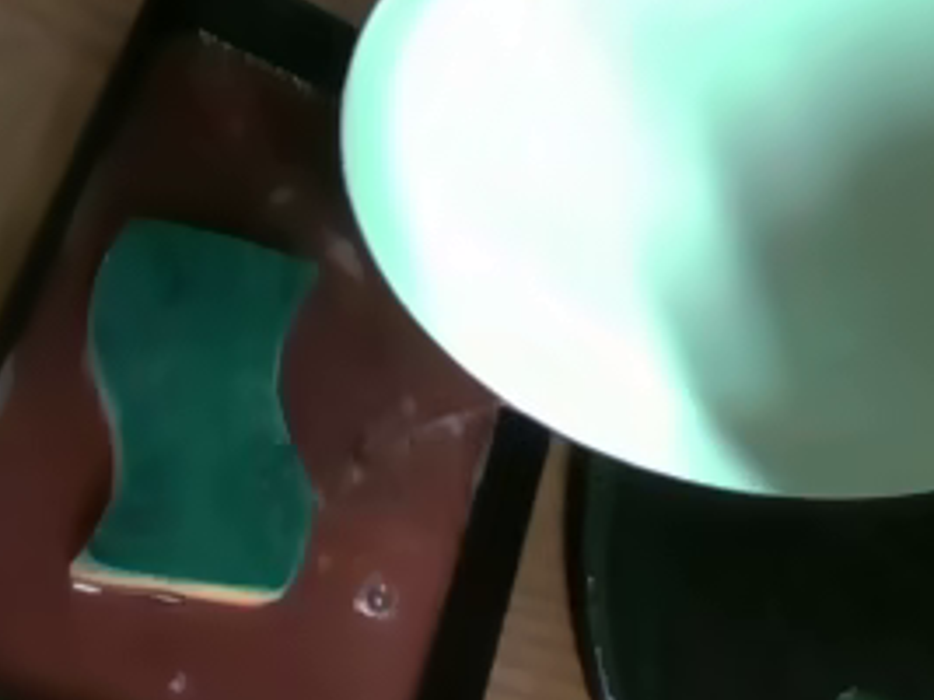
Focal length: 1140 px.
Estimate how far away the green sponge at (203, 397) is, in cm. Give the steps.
Real size ~ 11.6 cm
Opposite edges: (192, 591), (213, 231)
Size in pixels = sqrt((213 - 192)**2 + (591 - 231)**2) = 361 px
Distance = focal length * real size / size in pixels = 1140 * 11.6 / 361 = 36.6 cm
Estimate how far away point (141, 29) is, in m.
0.42
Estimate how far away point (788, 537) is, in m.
0.48
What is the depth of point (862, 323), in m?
0.28
